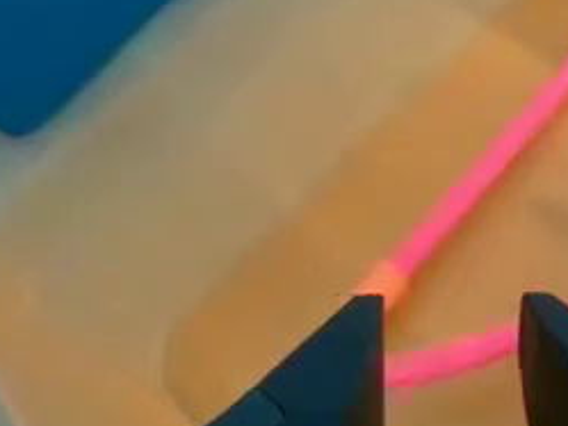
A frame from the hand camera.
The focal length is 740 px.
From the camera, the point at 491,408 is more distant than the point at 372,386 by 92 mm.
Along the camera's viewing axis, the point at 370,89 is 245 mm out.
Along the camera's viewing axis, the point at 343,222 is 224 mm out.
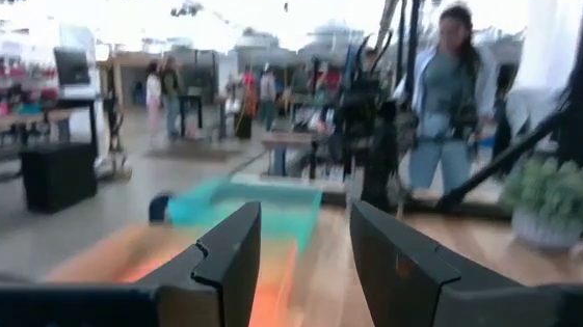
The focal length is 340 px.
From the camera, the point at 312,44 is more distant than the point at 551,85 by 2294 mm.
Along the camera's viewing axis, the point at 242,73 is 5232 mm out.
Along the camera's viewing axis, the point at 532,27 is 2742 mm out.
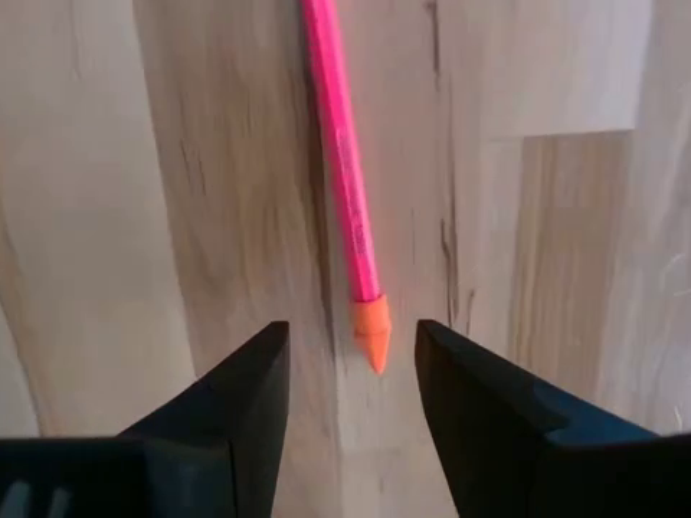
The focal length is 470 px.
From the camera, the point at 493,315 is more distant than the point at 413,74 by 24 mm.
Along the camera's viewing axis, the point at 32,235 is 123 mm out.
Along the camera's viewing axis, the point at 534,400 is 69 mm out.
